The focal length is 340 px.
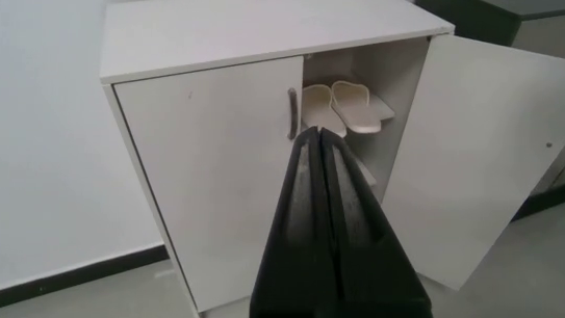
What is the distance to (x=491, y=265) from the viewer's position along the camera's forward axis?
46.41 inches

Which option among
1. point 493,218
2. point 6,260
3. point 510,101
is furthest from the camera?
point 6,260

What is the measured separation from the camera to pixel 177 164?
0.536 m

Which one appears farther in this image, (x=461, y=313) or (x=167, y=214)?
(x=461, y=313)

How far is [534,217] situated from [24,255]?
69.74 inches

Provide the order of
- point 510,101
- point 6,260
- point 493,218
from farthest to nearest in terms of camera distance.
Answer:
point 6,260 > point 493,218 > point 510,101

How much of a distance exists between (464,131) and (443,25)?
216 mm

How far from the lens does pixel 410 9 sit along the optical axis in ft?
1.985

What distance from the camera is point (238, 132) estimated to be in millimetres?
541

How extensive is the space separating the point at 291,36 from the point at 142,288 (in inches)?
37.99

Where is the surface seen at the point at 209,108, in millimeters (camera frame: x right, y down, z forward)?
(-104, -73, 493)

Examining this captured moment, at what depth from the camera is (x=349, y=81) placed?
2.906 feet

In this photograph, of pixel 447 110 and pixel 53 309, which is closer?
pixel 447 110

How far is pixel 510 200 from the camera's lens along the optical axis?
2.279ft

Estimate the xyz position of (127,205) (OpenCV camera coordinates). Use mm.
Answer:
(-439, 131, 981)

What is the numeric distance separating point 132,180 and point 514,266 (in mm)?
1289

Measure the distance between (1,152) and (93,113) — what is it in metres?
0.214

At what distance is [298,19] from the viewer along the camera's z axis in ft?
1.838

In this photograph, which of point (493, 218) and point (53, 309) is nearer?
point (493, 218)

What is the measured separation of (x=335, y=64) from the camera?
905mm

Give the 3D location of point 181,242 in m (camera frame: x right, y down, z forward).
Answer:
(-0.192, 0.160, 0.659)

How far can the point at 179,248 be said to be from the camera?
2.196 feet

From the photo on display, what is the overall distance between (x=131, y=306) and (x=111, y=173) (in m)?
0.454
